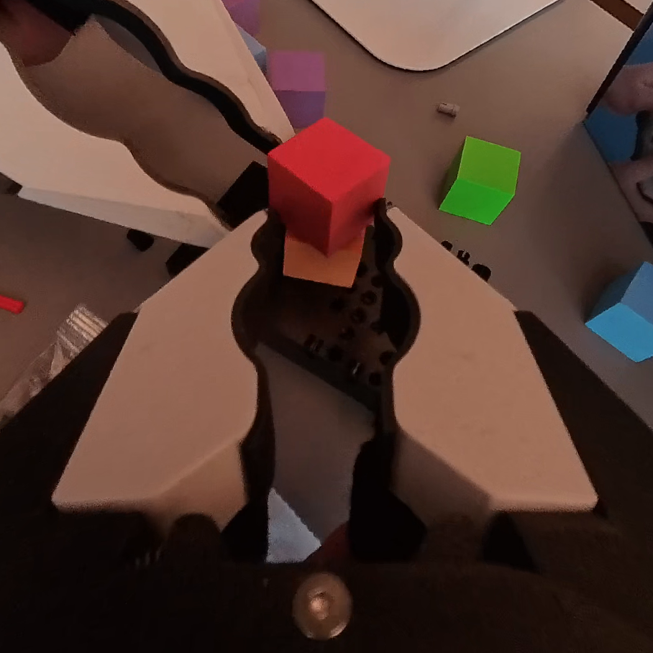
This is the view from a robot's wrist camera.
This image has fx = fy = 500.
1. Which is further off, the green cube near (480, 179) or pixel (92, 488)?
green cube near (480, 179)
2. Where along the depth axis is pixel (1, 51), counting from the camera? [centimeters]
10.3
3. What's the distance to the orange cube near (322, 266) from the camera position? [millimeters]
157
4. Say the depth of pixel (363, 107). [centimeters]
24.1
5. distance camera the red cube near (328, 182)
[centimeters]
12.8
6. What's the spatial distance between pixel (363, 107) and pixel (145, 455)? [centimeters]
21.9
